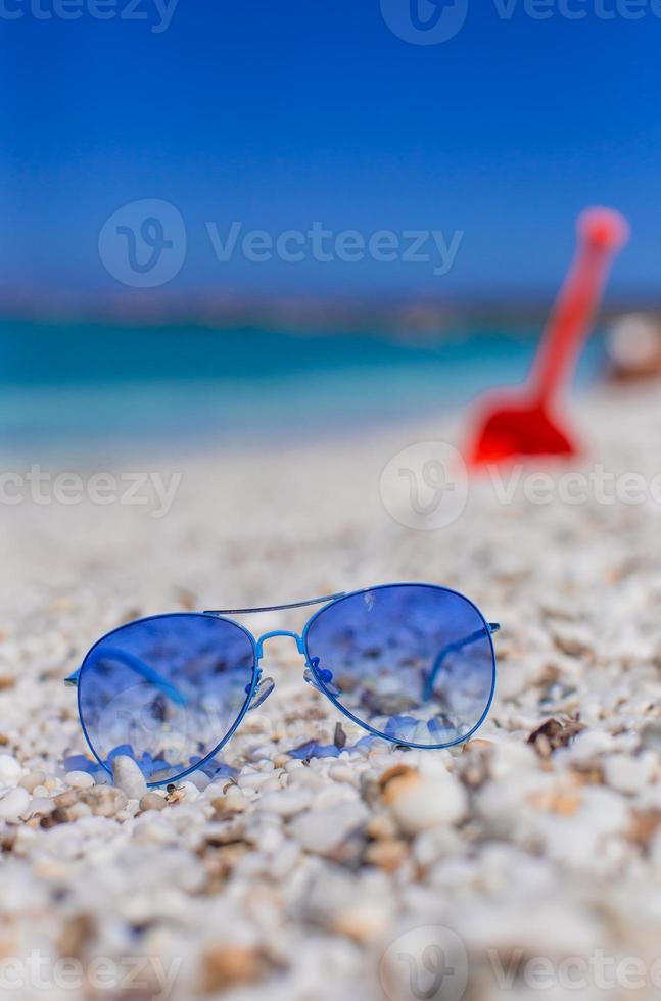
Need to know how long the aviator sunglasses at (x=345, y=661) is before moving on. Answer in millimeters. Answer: 135mm
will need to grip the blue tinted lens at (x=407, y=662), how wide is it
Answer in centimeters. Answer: 6.3cm
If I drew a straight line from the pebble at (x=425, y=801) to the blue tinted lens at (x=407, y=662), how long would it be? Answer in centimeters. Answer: 8.7cm
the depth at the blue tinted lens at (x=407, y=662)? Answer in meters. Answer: 0.387m
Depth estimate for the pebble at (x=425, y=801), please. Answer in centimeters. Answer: 30.4cm
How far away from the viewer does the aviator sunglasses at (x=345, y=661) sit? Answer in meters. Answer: 0.380m
